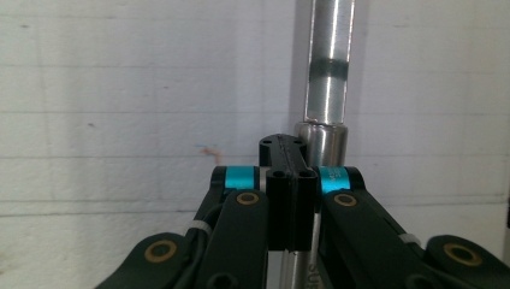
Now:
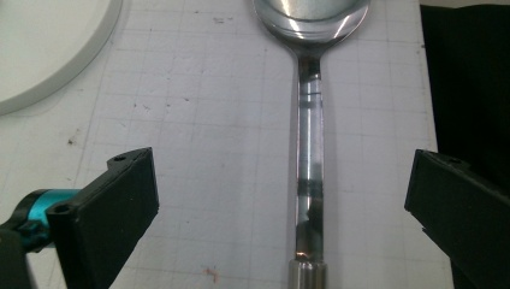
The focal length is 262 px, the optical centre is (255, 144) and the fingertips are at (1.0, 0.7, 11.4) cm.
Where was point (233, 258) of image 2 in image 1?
[239, 131]
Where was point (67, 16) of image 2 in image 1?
out of view
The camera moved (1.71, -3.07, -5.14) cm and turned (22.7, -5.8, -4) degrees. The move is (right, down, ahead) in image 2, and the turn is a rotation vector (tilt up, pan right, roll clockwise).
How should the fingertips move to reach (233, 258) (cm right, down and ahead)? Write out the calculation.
Match in image 1: (239, 131)
Lens distortion: small
Corrected for the turn = (239, 131) rotated by (-22.7, 5.8, 4) degrees = (263, 238)
Shift in x = 263 − 233 = 30 px
Pixels from centre = 263 − 255 = 8 px
Depth = (focal length × move right − pixels from centre × move ahead) / shift = (262 × 1.71 − 8 × (-5.14)) / 30 = (448.02 − (-41.12)) / 30 = 489.14 / 30 = 16.3 cm
Right of the camera = (x − centre x) × depth / focal length = (233 − 255) × 16.3 / 262 = -1.4 cm
Down from the camera = (y − centre y) × depth / focal length = (258 − 144) × 16.3 / 262 = 7.1 cm
Offset = (right, down, depth) − fingertips = (-1.4, 7.1, 16.3) − (1.0, 0.7, 11.4) = (-2.4, 6.4, 4.9) cm
Between the fingers? no
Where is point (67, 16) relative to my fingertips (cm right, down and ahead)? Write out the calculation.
Match in image 1: out of view, so can't triangulate
Depth ≈ 20.5 cm
Right of the camera ≈ -14.8 cm
Down from the camera ≈ -10.2 cm
Offset = (right, down, depth) − fingertips = (-14.8, -10.2, 20.5) − (1.0, 0.7, 11.4) = (-15.8, -10.9, 9.1) cm
Between the fingers? no
